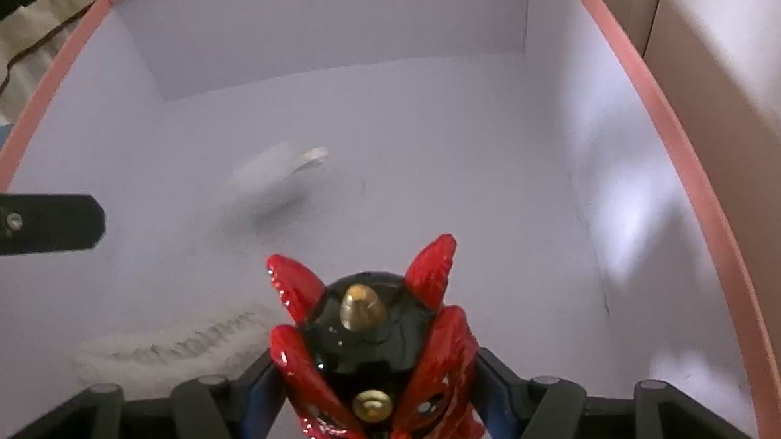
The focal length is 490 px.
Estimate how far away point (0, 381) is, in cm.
17.4
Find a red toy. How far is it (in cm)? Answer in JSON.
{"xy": [375, 362], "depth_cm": 10.7}
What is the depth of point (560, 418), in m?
0.077
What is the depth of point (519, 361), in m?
0.231
